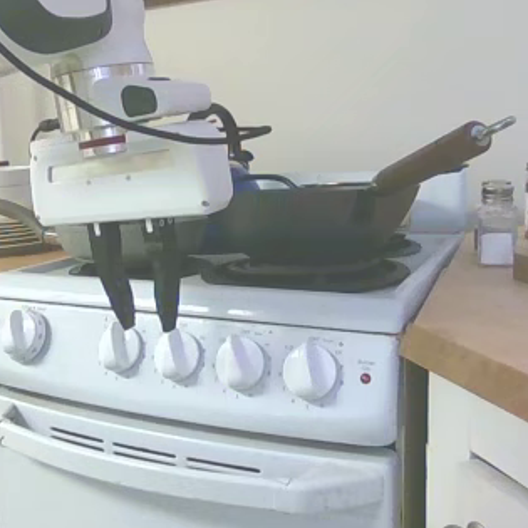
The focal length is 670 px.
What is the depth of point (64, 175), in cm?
59.1
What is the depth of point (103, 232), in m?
0.584
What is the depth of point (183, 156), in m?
0.509
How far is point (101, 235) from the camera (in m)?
0.586
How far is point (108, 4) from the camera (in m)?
0.491
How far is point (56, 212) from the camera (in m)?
0.602
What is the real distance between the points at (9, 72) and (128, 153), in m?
0.112
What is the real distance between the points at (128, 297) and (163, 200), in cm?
11.7
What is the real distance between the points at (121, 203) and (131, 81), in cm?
10.1
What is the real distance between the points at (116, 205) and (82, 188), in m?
0.039
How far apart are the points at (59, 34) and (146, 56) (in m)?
0.103
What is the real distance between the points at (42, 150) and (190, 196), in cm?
16.2
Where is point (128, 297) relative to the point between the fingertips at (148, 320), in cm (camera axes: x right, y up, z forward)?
-1.9, 1.9, 1.3
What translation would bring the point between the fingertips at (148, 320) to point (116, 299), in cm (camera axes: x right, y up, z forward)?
-2.8, 1.9, 0.1
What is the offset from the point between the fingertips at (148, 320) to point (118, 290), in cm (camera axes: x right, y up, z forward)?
-2.7, 2.6, 0.3
